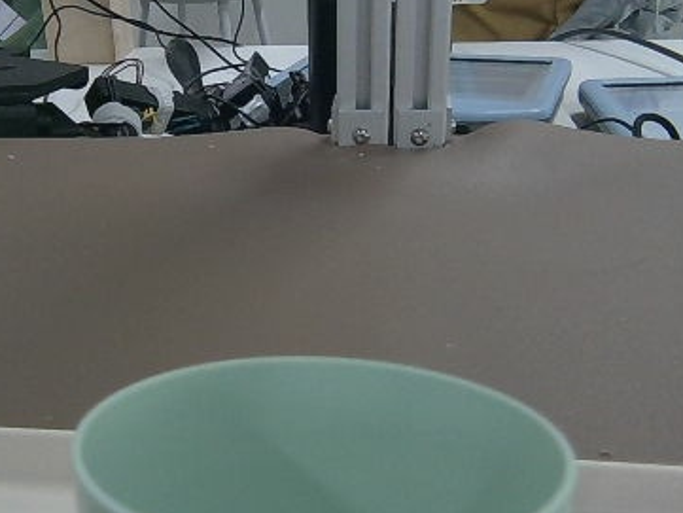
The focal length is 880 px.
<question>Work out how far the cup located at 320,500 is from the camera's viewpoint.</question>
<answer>7.8 inches</answer>
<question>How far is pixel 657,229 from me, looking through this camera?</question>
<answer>16.8 inches</answer>
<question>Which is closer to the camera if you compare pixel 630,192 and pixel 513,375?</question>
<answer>Pixel 513,375</answer>
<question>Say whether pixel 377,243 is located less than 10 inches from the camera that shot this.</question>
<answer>No</answer>
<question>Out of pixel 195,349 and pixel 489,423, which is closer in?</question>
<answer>Pixel 489,423</answer>
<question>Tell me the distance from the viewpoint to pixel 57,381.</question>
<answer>12.4 inches</answer>
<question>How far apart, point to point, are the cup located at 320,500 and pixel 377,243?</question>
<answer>8.9 inches</answer>
